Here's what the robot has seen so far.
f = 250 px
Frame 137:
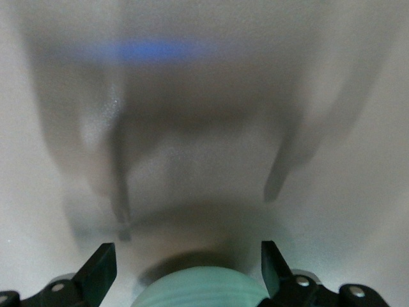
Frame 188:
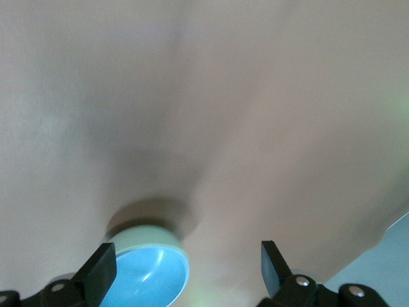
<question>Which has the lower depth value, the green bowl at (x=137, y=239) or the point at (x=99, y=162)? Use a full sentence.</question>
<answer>In the depth comparison of the green bowl at (x=137, y=239) and the point at (x=99, y=162), the closer one is the point at (x=99, y=162).</answer>
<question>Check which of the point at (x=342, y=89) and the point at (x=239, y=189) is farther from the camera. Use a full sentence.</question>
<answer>Of the point at (x=342, y=89) and the point at (x=239, y=189), the more remote from the camera is the point at (x=239, y=189).</answer>
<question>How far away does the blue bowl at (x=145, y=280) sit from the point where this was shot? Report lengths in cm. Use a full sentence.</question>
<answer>The distance from the camera to the blue bowl at (x=145, y=280) is 40.3 centimeters.</answer>
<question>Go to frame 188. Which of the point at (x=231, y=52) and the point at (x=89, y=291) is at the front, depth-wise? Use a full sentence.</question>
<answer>For the point at (x=231, y=52) versus the point at (x=89, y=291), closer to the camera is the point at (x=89, y=291).</answer>
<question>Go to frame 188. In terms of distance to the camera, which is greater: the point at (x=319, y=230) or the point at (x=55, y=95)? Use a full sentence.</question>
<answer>Of the point at (x=319, y=230) and the point at (x=55, y=95), the camera is farther from the point at (x=319, y=230).</answer>
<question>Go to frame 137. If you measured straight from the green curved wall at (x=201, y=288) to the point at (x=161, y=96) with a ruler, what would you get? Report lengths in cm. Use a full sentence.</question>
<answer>The vector from the green curved wall at (x=201, y=288) to the point at (x=161, y=96) has a length of 12.6 centimeters.</answer>
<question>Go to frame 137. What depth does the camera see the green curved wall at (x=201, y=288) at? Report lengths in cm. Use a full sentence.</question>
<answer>Along the camera's viewing axis, the green curved wall at (x=201, y=288) is 16.2 centimeters out.</answer>
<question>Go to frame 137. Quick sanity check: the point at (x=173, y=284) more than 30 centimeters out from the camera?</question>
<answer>no</answer>
